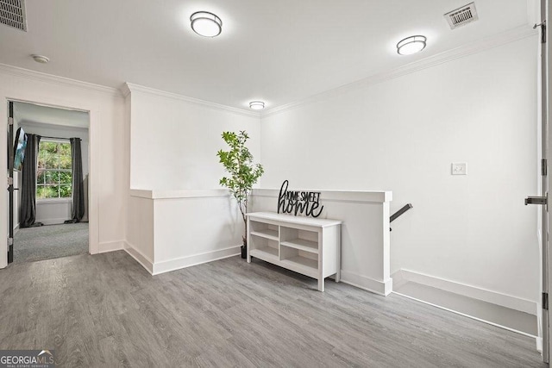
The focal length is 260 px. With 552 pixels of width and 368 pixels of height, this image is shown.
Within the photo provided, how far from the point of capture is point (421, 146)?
3.06 m

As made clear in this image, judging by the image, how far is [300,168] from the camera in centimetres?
457

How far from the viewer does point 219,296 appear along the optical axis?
8.42 ft

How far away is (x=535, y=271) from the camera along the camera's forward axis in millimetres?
2316

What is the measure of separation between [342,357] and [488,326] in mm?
1309

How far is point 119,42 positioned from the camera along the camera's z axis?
2.65 meters

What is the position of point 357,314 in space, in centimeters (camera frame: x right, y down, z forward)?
(70, 112, 222)

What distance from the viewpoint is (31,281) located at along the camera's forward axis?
2881 millimetres

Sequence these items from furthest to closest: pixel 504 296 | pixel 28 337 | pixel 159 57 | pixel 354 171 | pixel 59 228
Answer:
pixel 59 228
pixel 354 171
pixel 159 57
pixel 504 296
pixel 28 337

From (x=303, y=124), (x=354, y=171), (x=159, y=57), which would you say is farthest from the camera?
(x=303, y=124)

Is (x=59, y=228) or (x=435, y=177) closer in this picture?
(x=435, y=177)

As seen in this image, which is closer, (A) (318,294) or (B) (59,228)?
(A) (318,294)

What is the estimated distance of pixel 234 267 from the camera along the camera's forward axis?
3.40 metres

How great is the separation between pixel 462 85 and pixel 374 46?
103 centimetres

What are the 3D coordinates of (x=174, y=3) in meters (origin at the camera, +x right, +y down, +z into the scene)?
(-0.82, -1.45, 2.09)

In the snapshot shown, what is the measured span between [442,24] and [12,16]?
382cm

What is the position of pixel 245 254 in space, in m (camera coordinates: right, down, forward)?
(-0.45, 1.04, 3.79)

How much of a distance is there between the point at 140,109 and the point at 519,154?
15.3ft

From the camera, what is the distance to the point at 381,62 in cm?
310

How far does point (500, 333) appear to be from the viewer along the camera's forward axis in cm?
194

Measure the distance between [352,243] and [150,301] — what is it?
2.13 metres

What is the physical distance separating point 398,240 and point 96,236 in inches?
170

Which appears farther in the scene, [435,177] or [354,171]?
[354,171]
